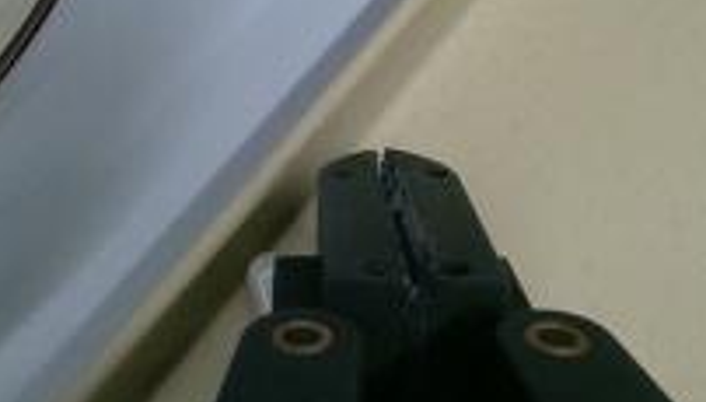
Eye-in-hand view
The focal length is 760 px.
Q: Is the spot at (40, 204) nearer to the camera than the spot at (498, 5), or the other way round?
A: the spot at (40, 204)
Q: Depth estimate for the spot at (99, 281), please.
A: 4.5 inches
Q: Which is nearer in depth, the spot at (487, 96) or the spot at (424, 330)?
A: the spot at (424, 330)
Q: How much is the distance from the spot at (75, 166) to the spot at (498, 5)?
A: 3.1 inches
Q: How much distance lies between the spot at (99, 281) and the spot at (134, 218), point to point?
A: 0.4 inches
